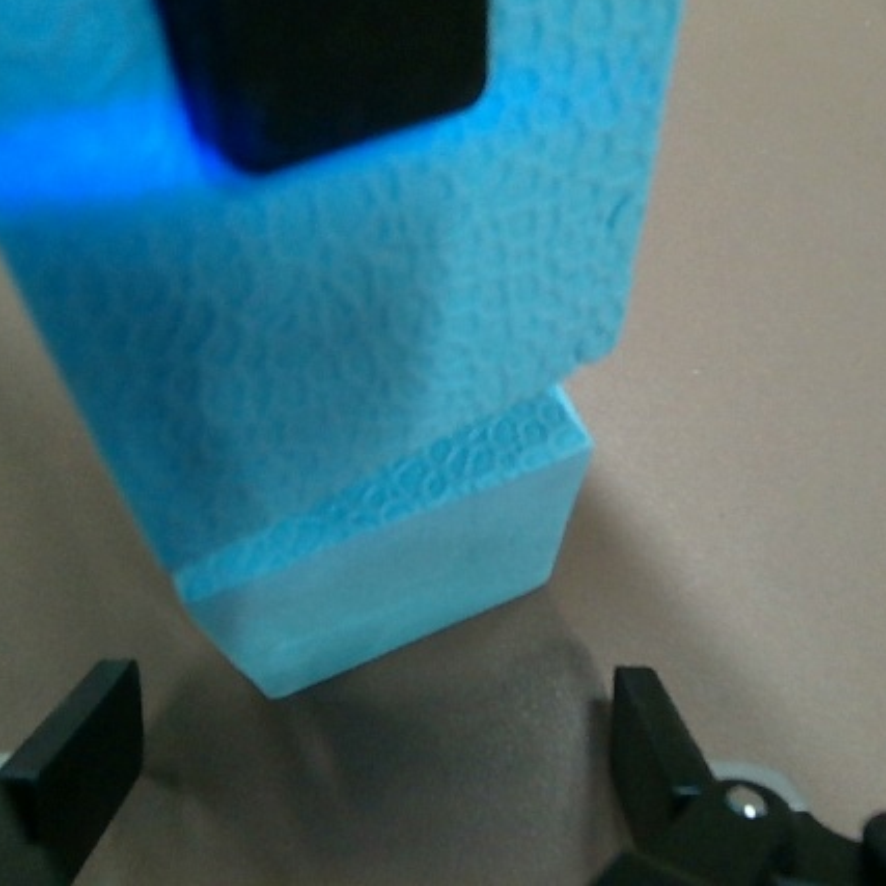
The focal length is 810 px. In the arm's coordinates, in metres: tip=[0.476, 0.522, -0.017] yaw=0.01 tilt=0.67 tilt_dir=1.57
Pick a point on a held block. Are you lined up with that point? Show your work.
Held block: pixel (391, 243)
Spot straight below the gripper: (383, 683)
Error right in the picture ≈ 0.006 m
Error up in the picture ≈ 0.015 m
Picture right, in the arm's axes = (cos(yaw), sin(yaw)) = (cos(0.01), sin(0.01)) = (1.000, 0.010)
Picture up, in the arm's axes = (-sin(yaw), cos(yaw)) = (-0.010, 1.000)
Move = error right × picture right + error up × picture up = 0.006 × (1.000, 0.010) + 0.015 × (-0.010, 1.000) = (0.006, 0.015) m
Target = tip + move = (0.476, 0.522) + (0.006, 0.015) = (0.482, 0.537) m
Distance to move = √(0.006² + 0.015²) = 0.016 m
Lined up (within 0.02 m)? 0.016 < 0.02, so yes
